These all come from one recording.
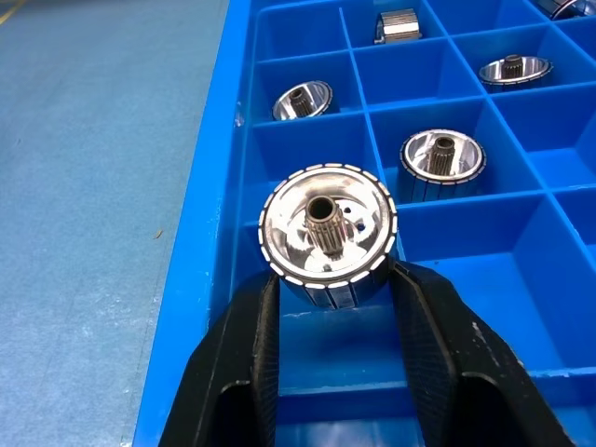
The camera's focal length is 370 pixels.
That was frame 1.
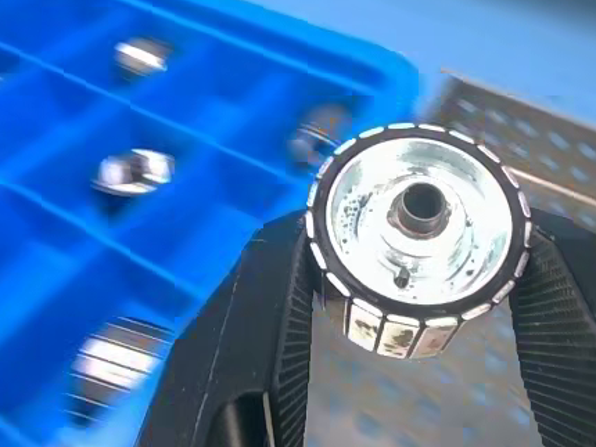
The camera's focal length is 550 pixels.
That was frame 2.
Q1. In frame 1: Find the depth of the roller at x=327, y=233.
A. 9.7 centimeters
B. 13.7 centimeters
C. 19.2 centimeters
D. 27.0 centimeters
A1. A.

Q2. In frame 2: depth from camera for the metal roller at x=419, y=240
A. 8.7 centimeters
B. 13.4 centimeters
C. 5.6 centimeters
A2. A.

